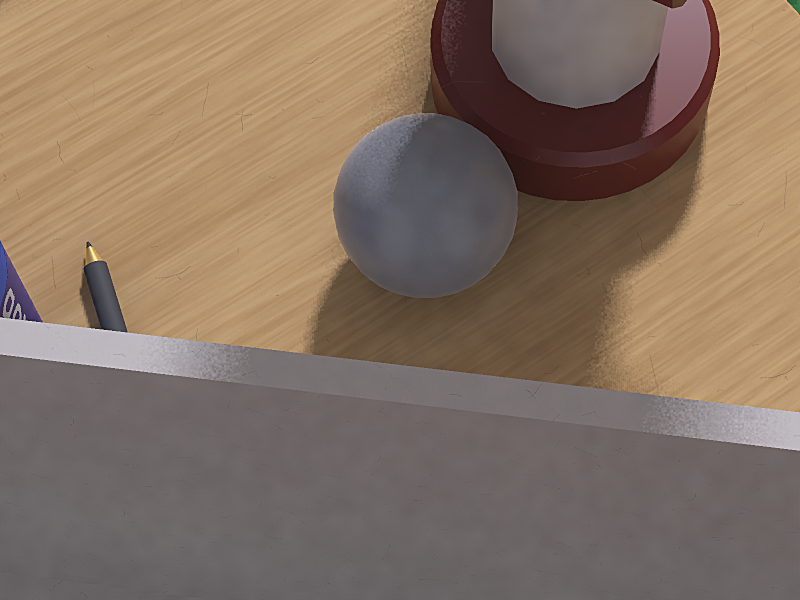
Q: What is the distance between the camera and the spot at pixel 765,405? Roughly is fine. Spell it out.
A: sixty-five centimetres
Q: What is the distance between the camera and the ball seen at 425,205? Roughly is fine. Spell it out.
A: sixty-two centimetres
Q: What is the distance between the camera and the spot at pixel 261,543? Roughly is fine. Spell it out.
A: fifty-five centimetres
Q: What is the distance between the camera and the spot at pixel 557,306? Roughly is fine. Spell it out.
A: sixty-seven centimetres
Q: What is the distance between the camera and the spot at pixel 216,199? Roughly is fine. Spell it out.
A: sixty-nine centimetres
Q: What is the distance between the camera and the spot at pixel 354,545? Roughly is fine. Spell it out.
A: fifty-four centimetres
